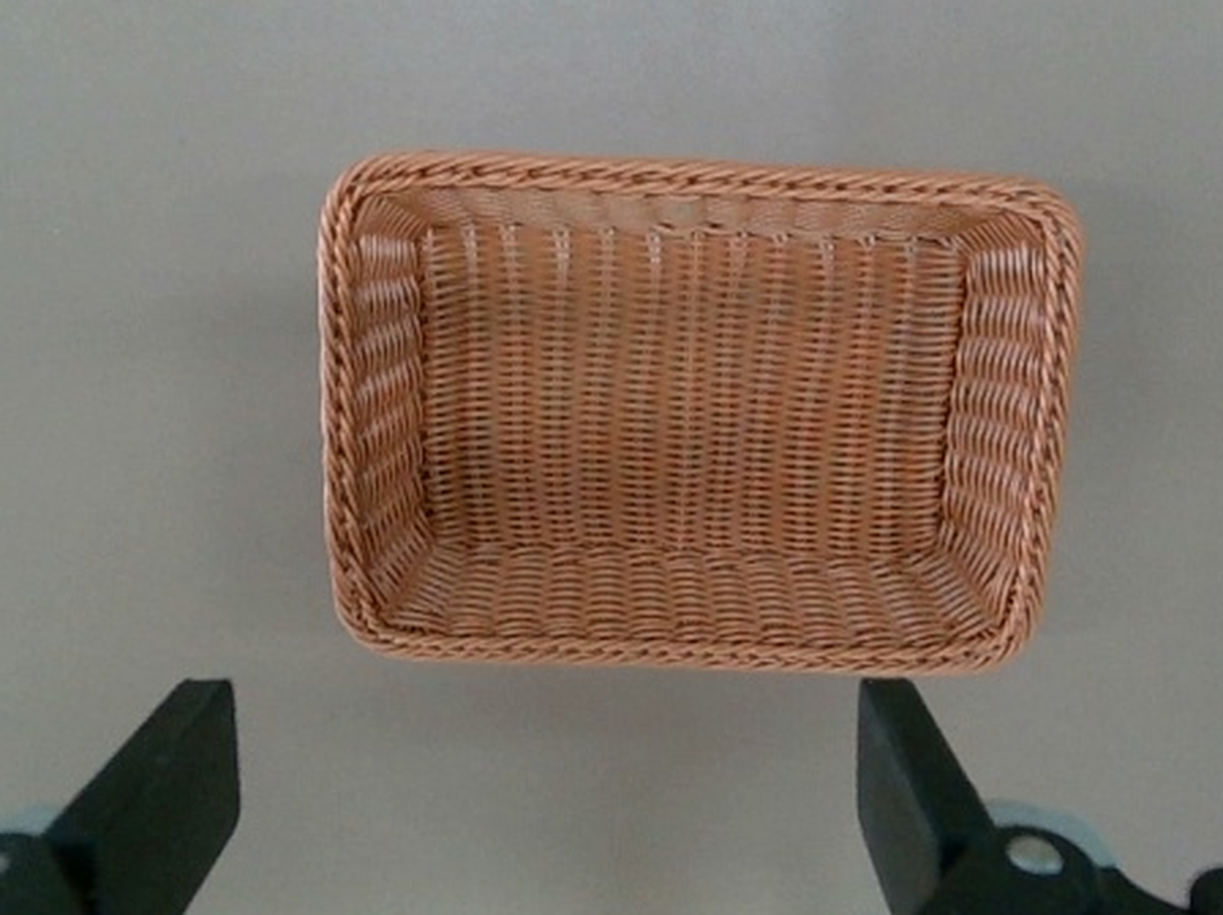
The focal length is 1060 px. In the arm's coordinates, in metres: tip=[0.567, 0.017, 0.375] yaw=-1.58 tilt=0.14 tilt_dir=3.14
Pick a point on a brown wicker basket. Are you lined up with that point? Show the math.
Brown wicker basket: at (371, 431)
Going straight down, the gripper lands at: (593, 259)
Gap right in the picture ≈ -0.105 m
Gap up in the picture ≈ -0.073 m
Picture right, in the arm's axes = (cos(yaw), sin(yaw)) = (cos(-1.58), sin(-1.58)) = (-0.009, -1.000)
Picture up, in the arm's axes = (-sin(yaw), cos(yaw)) = (1.000, -0.009)
Move = gap right × picture right + gap up × picture up = -0.105 × (-0.009, -1.000) + (-0.073) × (1.000, -0.009) = (-0.072, 0.106) m
Target = tip + move = (0.567, 0.017) + (-0.072, 0.106) = (0.495, 0.123) m
Distance to move = √((-0.072)² + 0.106²) = 0.128 m
Lined up (within 0.02 m)? 0.128 ≥ 0.02, so no
